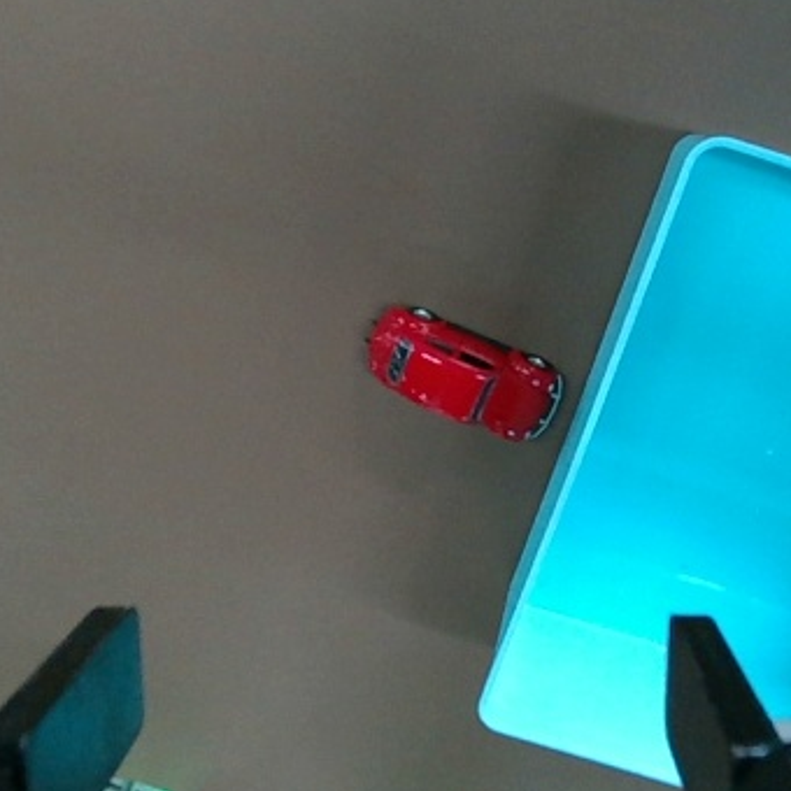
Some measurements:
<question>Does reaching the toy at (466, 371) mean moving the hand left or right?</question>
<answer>Right</answer>
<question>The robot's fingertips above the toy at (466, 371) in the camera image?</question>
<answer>No</answer>
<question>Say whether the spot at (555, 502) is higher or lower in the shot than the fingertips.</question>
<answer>Higher</answer>
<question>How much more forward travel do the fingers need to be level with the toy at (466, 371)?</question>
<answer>Roughly 0.306 meters</answer>
